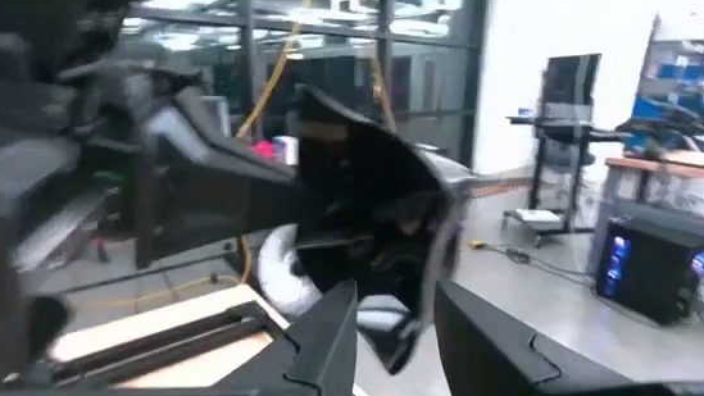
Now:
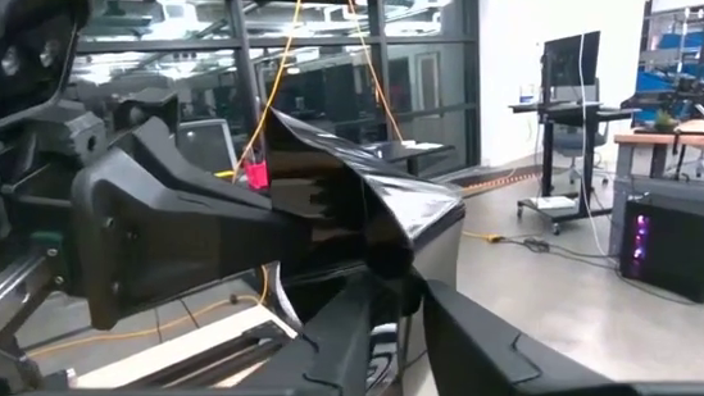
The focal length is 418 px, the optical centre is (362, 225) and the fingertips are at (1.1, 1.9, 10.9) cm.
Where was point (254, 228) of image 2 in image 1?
[279, 192]
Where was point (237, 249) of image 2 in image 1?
[262, 209]
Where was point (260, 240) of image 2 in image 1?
[282, 203]
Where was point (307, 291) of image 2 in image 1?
[319, 256]
